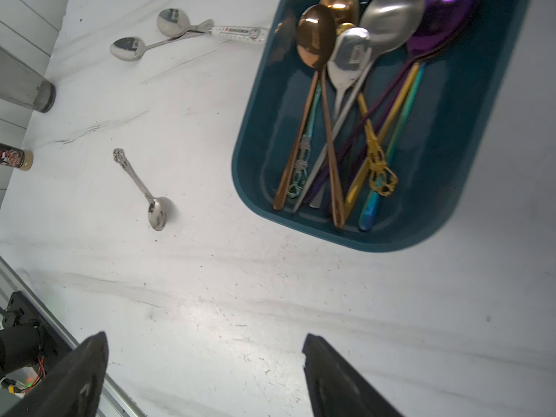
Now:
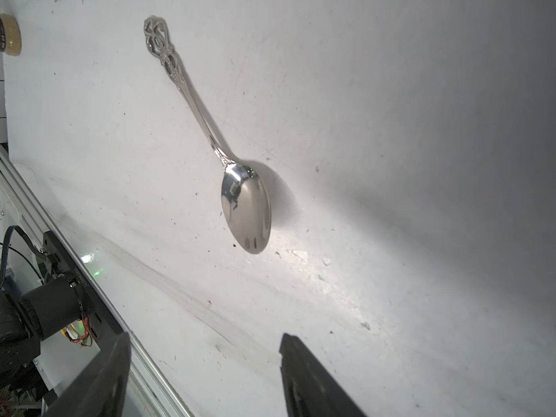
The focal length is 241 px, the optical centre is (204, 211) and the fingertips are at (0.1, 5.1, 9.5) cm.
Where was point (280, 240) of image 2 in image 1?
[174, 229]
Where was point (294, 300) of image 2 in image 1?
[185, 257]
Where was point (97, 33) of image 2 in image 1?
[87, 156]
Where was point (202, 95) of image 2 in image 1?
[138, 175]
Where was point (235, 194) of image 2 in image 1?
[153, 208]
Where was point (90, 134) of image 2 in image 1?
[73, 206]
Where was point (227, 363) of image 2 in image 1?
[157, 326]
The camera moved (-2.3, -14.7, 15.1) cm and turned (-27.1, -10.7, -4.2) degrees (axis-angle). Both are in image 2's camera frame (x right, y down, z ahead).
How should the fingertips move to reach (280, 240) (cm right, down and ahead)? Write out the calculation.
In image 1: (174, 229)
Lens distortion: small
Corrected for the turn = (174, 229) rotated by (27.1, 10.7, 4.2) degrees = (223, 109)
Shift in y = 109 - 240 = -131 px
Pixels from centre = 109 - 211 = -102 px
Depth = (focal length × move down - pixels from centre × move ahead) / shift = (241 × (-14.7) - (-102) × 15.1) / (-131) = (-3542.7 - (-1540.2)) / (-131) = -2002.5 / (-131) = 15.3 cm
Right of the camera = (x - centre x) × depth / focal length = (280 - 204) × 15.3 / 241 = 4.8 cm
Down from the camera = (y - centre y) × depth / focal length = (240 - 211) × 15.3 / 241 = 1.8 cm
Offset = (right, down, depth) - fingertips = (4.8, 1.8, 15.3) - (0.1, 5.1, 9.5) = (4.7, -3.3, 5.8) cm
Is that point where the fingertips would close? no
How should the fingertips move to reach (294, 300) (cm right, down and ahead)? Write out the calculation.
In image 1: (185, 257)
Lens distortion: small
Corrected for the turn = (185, 257) rotated by (27.1, 10.7, 4.2) degrees = (232, 140)
Shift in y = 140 - 300 = -160 px
Pixels from centre = 140 - 211 = -71 px
Depth = (focal length × move down - pixels from centre × move ahead) / shift = (241 × (-14.7) - (-71) × 15.1) / (-160) = (-3542.7 - (-1072.1)) / (-160) = -2470.6 / (-160) = 15.4 cm
Right of the camera ≈ 5.8 cm
Down from the camera ≈ 5.3 cm
Offset = (right, down, depth) - fingertips = (5.8, 5.3, 15.4) - (0.1, 5.1, 9.5) = (5.7, 0.2, 5.9) cm
Is that point where the fingertips would close? no
